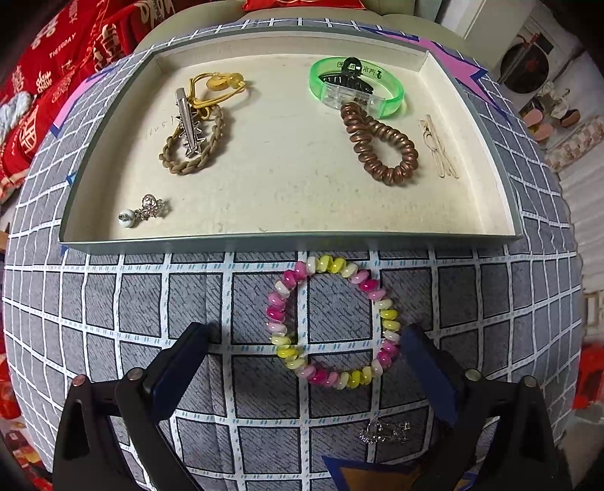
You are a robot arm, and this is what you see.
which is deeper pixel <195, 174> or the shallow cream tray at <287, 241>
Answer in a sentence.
As for pixel <195, 174> and the shallow cream tray at <287, 241>, the farther away is pixel <195, 174>.
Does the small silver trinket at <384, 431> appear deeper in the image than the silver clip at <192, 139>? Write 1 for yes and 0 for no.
0
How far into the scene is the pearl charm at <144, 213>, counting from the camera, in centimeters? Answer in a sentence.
The pearl charm at <144, 213> lies at roughly 11.9 cm from the camera.
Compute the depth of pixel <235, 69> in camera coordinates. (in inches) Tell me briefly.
Pixel <235, 69> appears at a camera distance of 6.1 in.
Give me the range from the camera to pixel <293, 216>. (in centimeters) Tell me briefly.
The range from the camera to pixel <293, 216> is 12.5 cm.
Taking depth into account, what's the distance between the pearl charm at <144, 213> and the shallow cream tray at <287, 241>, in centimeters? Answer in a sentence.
The straight-line distance between the pearl charm at <144, 213> and the shallow cream tray at <287, 241> is 9.8 cm.
